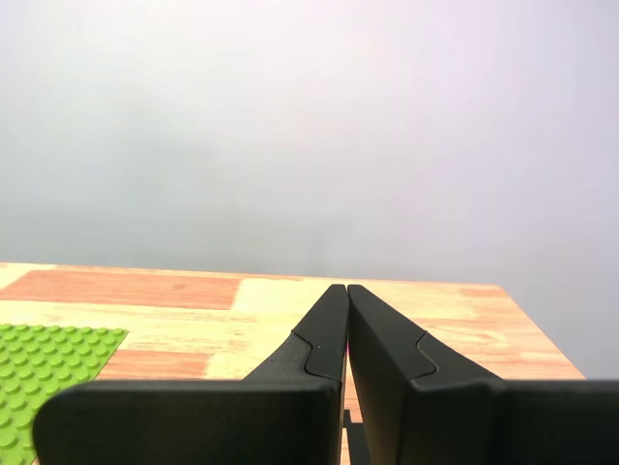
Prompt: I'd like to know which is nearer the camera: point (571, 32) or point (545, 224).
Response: point (571, 32)

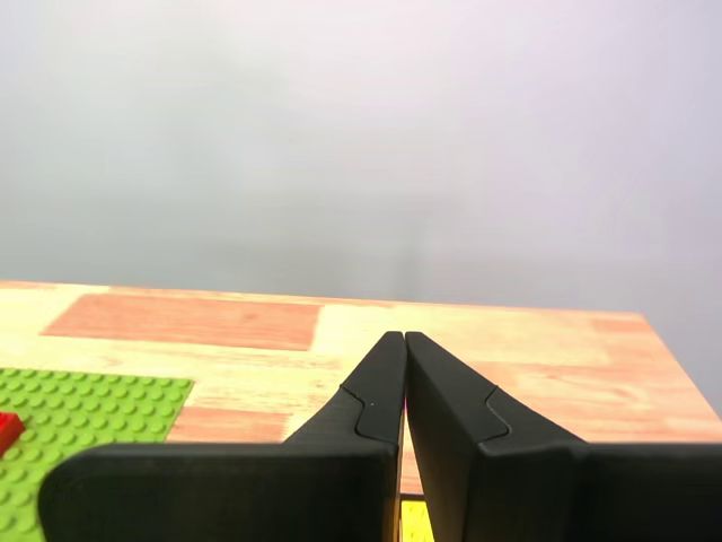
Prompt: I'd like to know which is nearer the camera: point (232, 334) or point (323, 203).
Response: point (232, 334)

